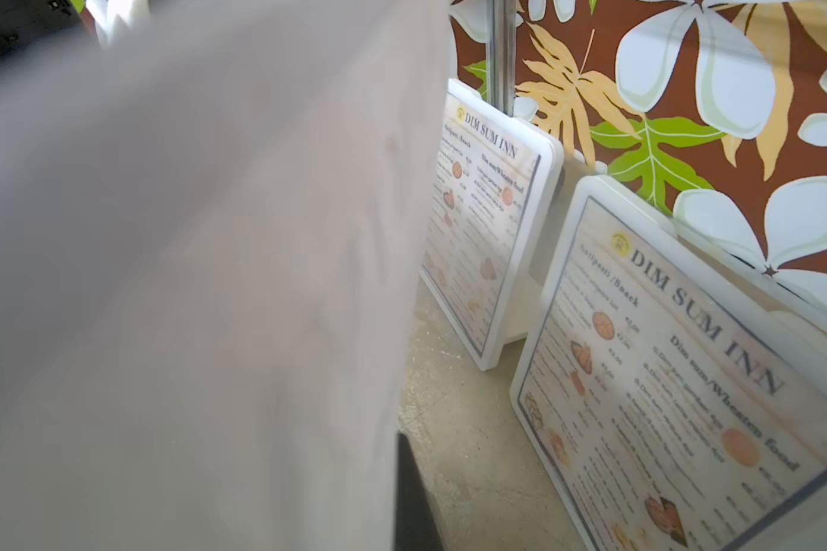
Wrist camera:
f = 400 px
Sideways distance, fingertips to the menu at pixel x=684, y=431? In centimetres, please. Leave out the unit. Use signs: + is right.
=> +14.4
How far does the hand need to go straight ahead to be even with the menu at pixel x=684, y=431? In centimetres, please. Leave out the unit.
=> 7.0
